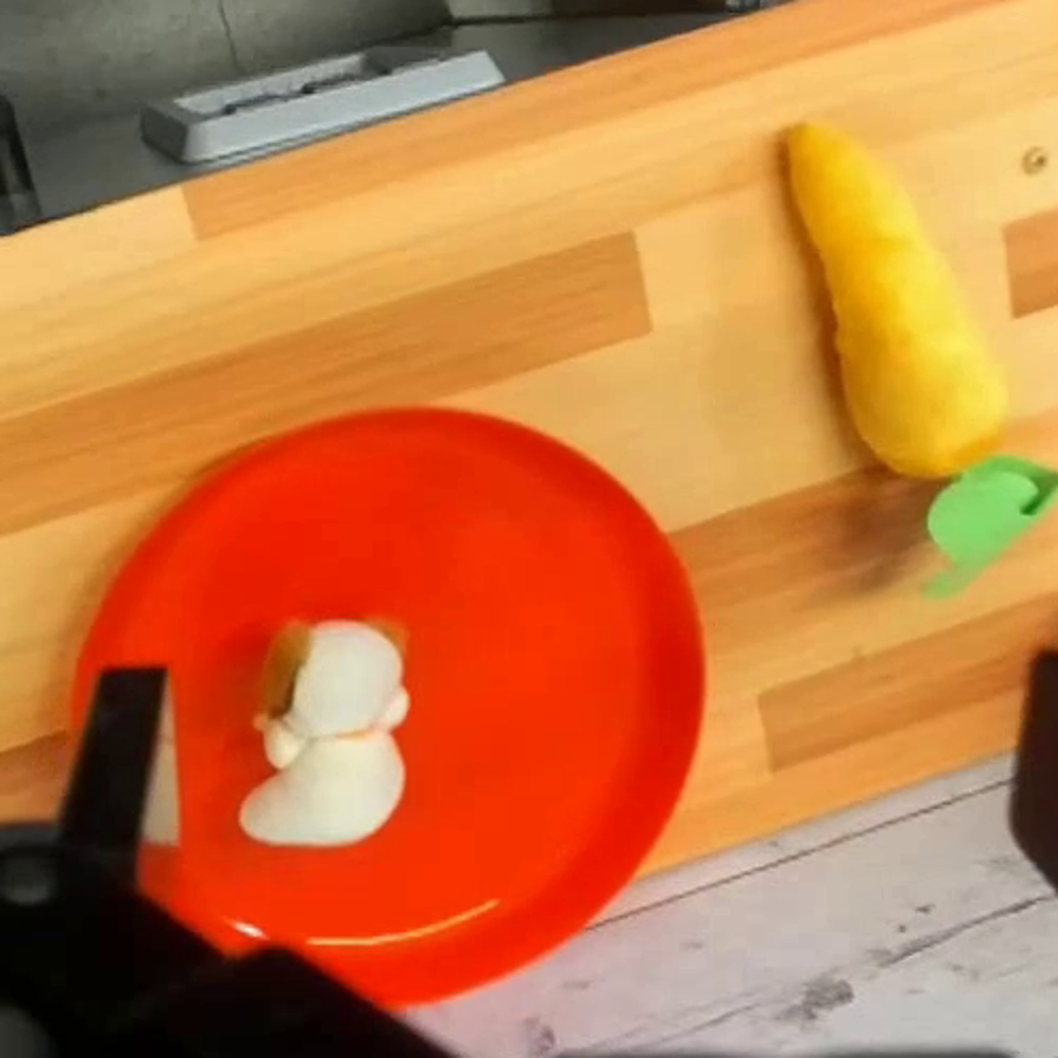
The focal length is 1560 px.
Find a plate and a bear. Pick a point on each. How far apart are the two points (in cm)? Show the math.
Plate: at (554, 671), depth ~ 45.5 cm
Bear: at (335, 741), depth ~ 44.0 cm
Offset in the image plane ~ 6.6 cm
Depth offset = 45.5 - 44.0 = 1.5 cm
Straight-line distance = sqrt(offset in the image plane**2 + depth offset**2) = sqrt(6.6**2 + 1.5**2) = 6.8 cm
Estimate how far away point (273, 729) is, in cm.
44.2
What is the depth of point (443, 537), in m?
0.444
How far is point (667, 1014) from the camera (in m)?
0.418
